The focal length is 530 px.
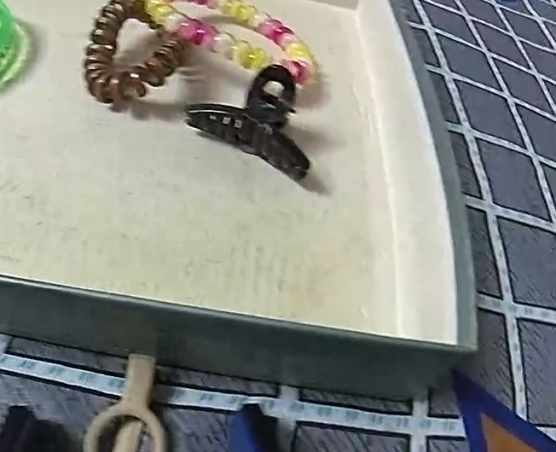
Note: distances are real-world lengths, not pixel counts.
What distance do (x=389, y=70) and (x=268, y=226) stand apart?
0.305 ft

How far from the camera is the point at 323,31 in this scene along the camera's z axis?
243mm

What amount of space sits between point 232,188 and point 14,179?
70mm

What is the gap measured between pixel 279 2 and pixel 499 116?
122mm

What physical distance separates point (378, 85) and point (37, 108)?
0.137 metres

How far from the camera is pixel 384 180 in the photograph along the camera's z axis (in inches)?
7.39

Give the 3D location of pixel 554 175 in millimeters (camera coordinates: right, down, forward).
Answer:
(135, -27, 228)

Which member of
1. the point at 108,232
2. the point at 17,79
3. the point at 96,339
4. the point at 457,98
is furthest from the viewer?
the point at 457,98

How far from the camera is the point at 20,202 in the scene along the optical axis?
14.7cm

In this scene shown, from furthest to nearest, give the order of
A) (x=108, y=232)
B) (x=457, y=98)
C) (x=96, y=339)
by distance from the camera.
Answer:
(x=457, y=98) > (x=108, y=232) > (x=96, y=339)

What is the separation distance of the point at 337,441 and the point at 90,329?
0.070m

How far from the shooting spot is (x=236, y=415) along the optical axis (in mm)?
119

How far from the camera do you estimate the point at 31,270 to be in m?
0.135

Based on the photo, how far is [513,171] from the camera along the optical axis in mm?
217

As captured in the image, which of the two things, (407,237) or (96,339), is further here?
(407,237)

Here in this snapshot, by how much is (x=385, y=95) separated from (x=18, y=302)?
0.162 meters

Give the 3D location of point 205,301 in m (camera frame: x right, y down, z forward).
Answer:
(-0.020, 0.021, 0.143)

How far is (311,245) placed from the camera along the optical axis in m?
0.163

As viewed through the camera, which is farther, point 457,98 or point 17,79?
point 457,98

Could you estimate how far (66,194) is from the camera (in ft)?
0.500

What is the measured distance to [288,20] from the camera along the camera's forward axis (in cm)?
24.3

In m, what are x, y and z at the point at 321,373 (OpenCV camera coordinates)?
(0.012, 0.035, 0.124)

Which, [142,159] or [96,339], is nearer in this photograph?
[96,339]
